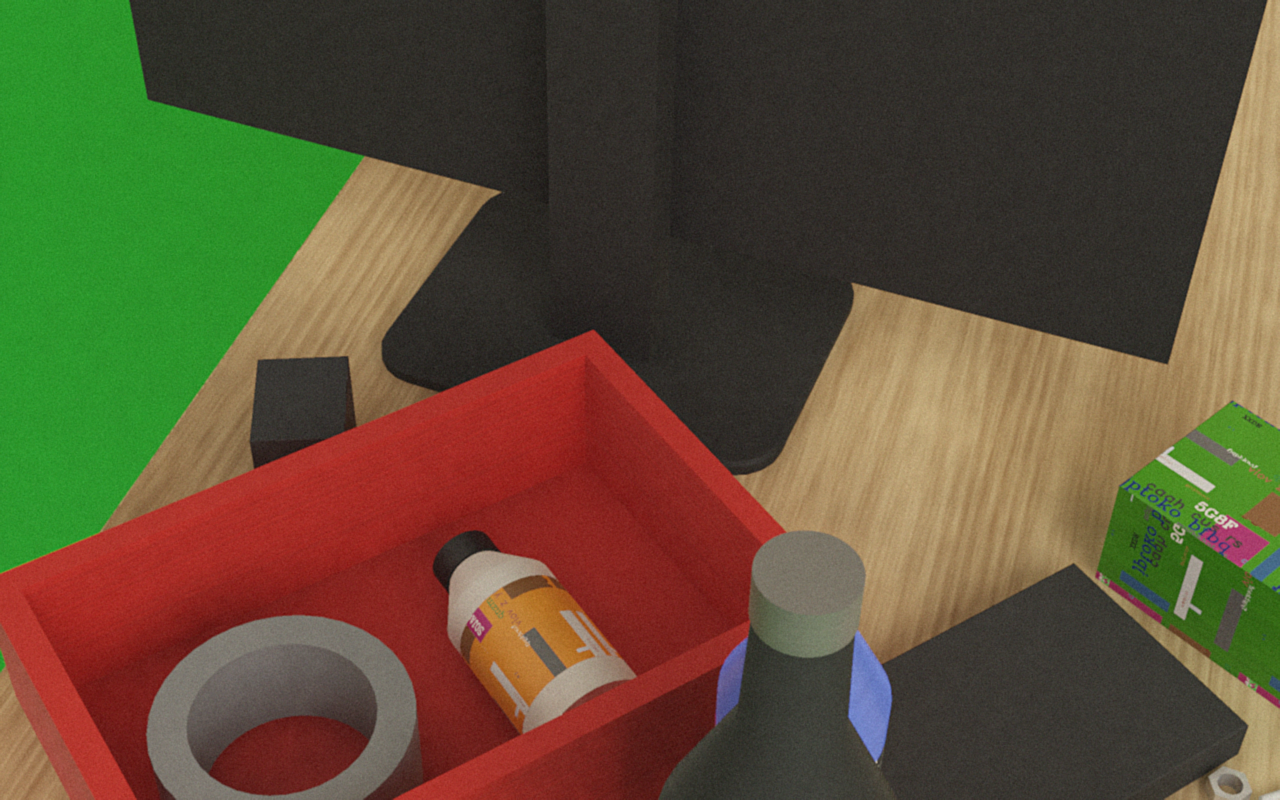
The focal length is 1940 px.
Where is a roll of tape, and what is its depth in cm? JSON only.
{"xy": [282, 686], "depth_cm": 82.5}
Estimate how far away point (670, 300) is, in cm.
104.2
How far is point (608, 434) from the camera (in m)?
0.923
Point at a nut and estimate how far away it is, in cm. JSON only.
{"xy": [1228, 780], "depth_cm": 82.7}
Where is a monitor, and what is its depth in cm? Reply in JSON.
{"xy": [755, 156], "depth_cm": 92.7}
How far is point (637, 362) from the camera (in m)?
1.005
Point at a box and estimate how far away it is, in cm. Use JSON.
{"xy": [1051, 705], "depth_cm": 83.2}
